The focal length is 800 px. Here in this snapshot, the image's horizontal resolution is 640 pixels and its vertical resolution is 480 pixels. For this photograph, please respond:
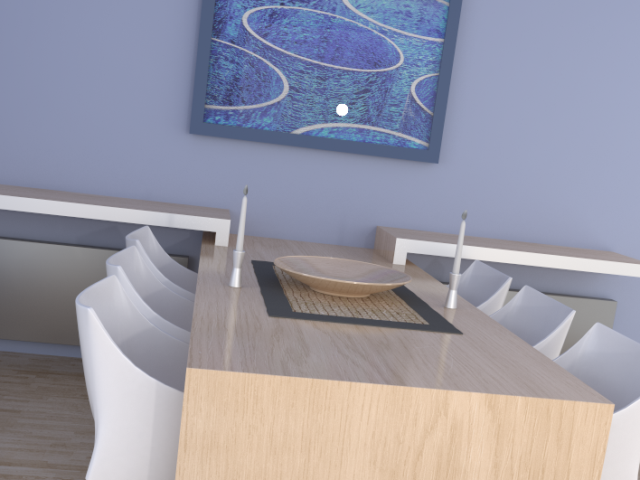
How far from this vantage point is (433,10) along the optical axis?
3.97 meters

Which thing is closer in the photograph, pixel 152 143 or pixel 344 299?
pixel 344 299

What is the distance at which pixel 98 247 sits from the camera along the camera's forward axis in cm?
395

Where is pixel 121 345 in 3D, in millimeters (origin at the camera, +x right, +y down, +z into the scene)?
(-575, 306, 2301)

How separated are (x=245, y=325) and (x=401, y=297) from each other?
2.79 feet

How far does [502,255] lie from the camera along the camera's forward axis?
378 cm

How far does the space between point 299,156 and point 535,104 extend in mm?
1246

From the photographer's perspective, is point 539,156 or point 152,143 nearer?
point 152,143

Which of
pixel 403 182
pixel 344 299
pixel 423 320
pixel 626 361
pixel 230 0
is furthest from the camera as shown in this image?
pixel 403 182

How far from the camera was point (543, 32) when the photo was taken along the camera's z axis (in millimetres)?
4122

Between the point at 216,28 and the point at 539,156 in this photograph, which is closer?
the point at 216,28

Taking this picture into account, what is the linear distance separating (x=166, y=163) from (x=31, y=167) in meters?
0.65

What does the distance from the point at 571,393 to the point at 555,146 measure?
2.52 m

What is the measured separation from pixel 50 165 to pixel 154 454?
2.35m

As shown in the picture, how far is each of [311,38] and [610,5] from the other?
1.55m

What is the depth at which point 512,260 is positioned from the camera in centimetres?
379

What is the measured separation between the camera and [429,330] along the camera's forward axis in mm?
2409

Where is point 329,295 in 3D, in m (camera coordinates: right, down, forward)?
(0.03, 0.19, 2.77)

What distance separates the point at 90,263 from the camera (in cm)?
392

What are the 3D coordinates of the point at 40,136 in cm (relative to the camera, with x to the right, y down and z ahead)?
(-136, -50, 388)

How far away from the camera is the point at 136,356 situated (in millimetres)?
2331

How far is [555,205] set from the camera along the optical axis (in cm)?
426

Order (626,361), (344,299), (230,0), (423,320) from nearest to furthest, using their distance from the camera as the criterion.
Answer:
1. (626,361)
2. (423,320)
3. (344,299)
4. (230,0)
